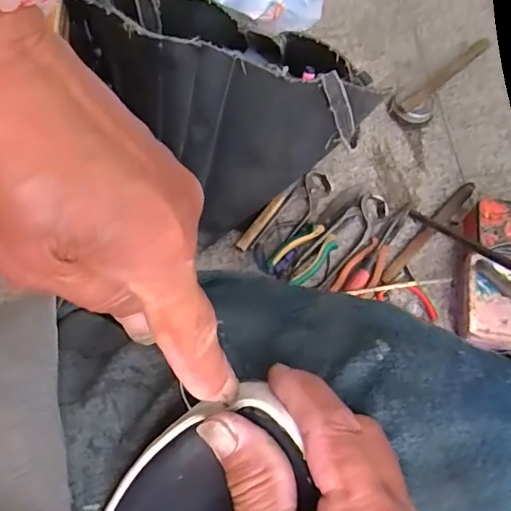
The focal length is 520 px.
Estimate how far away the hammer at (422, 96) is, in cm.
85.6
